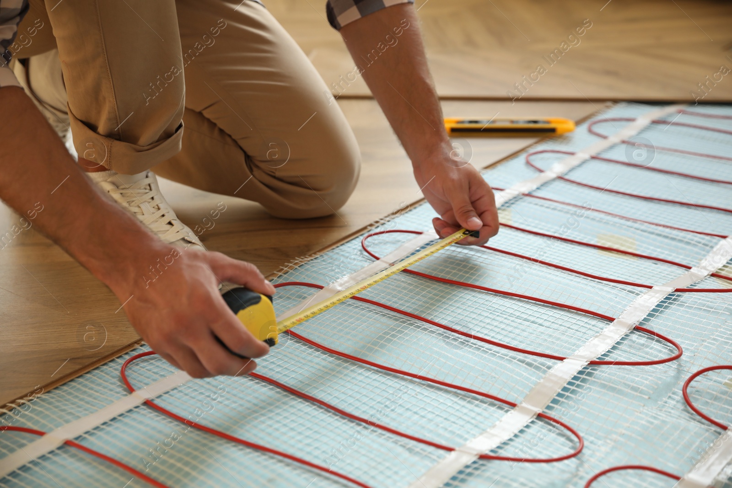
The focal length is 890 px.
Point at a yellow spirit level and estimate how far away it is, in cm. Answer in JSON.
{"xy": [508, 126], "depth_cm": 162.4}
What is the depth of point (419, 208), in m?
1.361
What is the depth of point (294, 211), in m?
1.318
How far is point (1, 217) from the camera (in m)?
1.345
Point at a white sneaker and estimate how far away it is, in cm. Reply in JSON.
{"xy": [146, 205], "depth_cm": 113.6}
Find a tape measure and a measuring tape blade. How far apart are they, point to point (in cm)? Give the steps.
Tape measure: pixel (265, 310), depth ≈ 87.2 cm
Measuring tape blade: pixel (370, 281), depth ≈ 106.7 cm
Gap across the image ≈ 10.6 cm
Depth gap = 106.7 - 87.2 = 19.5 cm
Straight-line distance = √(gap across the image² + depth gap²) = √(10.6² + 19.5²) = 22.2 cm
